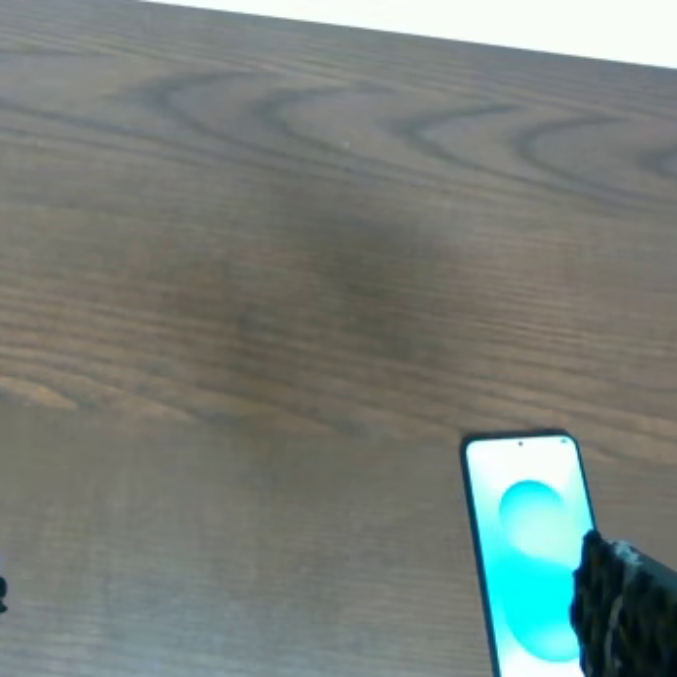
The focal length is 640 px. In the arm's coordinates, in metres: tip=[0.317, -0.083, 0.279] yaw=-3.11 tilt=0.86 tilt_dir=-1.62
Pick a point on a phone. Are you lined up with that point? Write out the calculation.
Phone: pixel (531, 516)
Spot straight below the gripper: (242, 610)
Gap right in the picture: about 0.173 m
Gap up in the picture: about 0.055 m
Picture right, in the arm's axes = (cos(yaw), sin(yaw)) = (cos(-3.11), sin(-3.11)) = (-1.000, -0.032)
Picture up, in the arm's axes = (-sin(yaw), cos(yaw)) = (0.032, -1.000)
Move = gap right * picture right + gap up * picture up = 0.173 * (-1.000, -0.032) + 0.055 * (0.032, -1.000) = (-0.171, -0.061) m
New position = tip + move = (0.317, -0.083) + (-0.171, -0.061) = (0.146, -0.144) m
Length of the move = sqrt((-0.171)^2 + (-0.061)^2) = 0.182 m
Lined up (within 0.02 m)? 0.182 >= 0.02, so no
